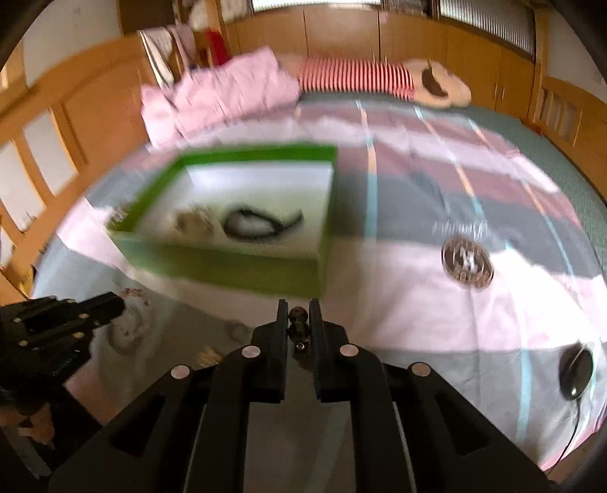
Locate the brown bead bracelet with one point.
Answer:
[297, 322]

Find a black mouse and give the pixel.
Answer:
(576, 371)

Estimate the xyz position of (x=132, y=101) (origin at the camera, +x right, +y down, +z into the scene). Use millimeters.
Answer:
(-576, -500, 526)

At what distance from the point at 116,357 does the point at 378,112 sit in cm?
82.6

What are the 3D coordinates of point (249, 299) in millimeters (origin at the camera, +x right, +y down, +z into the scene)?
(-52, 54, 236)

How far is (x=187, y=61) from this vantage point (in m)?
0.678

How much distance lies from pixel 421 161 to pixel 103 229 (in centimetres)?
66.2

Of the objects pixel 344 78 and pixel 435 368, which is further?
pixel 344 78

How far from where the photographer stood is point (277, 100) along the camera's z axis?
0.665 meters

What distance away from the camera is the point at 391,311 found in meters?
0.212

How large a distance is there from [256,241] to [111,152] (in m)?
0.656

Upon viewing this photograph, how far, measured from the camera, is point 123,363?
18.4 centimetres

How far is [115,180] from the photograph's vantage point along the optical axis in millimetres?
498

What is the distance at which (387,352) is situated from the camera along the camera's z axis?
18.5 centimetres

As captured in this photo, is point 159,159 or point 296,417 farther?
point 159,159

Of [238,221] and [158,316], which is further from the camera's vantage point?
[238,221]

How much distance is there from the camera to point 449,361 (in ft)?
0.546

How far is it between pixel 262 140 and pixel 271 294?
1.337 feet

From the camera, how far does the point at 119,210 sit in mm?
392
